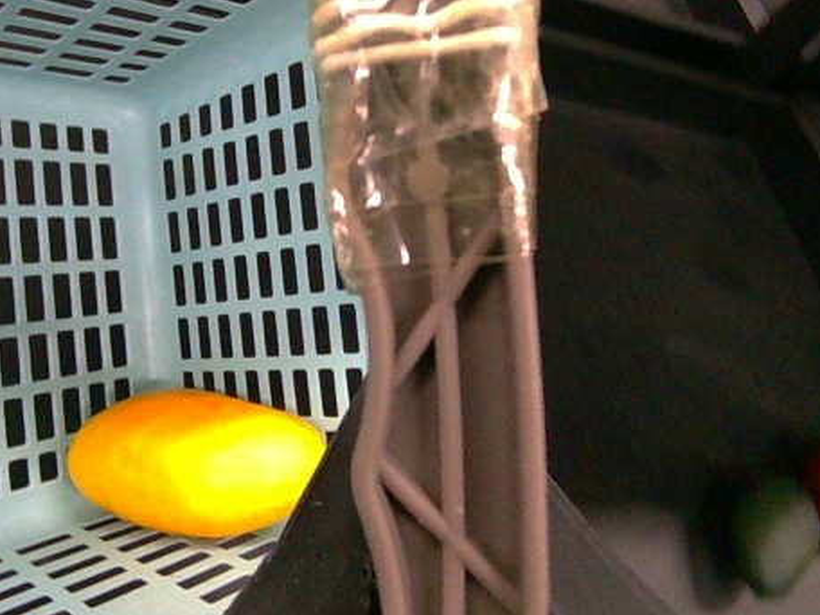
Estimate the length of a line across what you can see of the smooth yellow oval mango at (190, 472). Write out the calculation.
True span ≈ 5.6 cm
Edge pixels: (176, 532), (210, 395)
Span in the image = √((210 - 176)² + (532 - 395)²) = 141 px
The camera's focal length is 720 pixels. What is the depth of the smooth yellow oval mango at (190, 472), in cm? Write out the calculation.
Depth = focal length · true span / span in the image = 720 · 5.6 / 141 = 28.6 cm
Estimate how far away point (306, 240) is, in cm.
30.2
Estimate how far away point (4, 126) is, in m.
0.32
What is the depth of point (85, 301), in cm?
33.7
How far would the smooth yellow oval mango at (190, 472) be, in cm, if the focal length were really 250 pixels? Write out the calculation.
Depth = focal length · true span / span in the image = 250 · 5.6 / 141 = 9.9 cm
